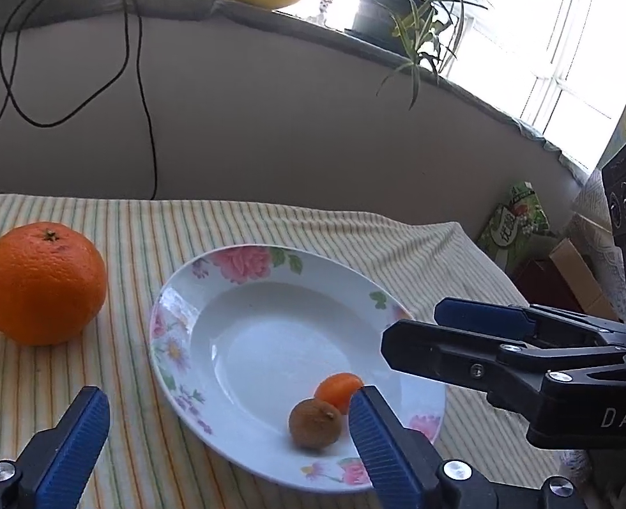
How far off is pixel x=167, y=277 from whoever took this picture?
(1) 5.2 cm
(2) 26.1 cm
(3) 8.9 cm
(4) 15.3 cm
(2)
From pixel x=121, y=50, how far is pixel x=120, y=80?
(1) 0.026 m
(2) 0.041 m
(2)
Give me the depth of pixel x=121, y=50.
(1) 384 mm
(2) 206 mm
(1)
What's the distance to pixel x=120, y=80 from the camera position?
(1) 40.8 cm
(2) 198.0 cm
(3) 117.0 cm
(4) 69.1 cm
(1)
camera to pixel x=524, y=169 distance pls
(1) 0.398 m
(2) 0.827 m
(2)
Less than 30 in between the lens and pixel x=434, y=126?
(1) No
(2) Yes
(2)
